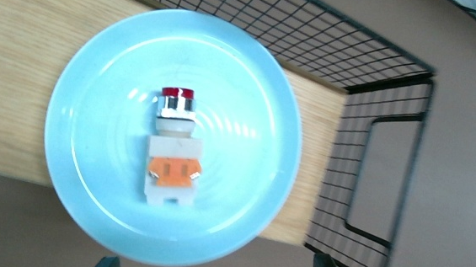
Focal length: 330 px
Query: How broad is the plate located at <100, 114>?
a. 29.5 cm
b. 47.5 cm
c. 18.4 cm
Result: c
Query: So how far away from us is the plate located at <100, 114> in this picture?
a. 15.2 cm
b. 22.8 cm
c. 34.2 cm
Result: b
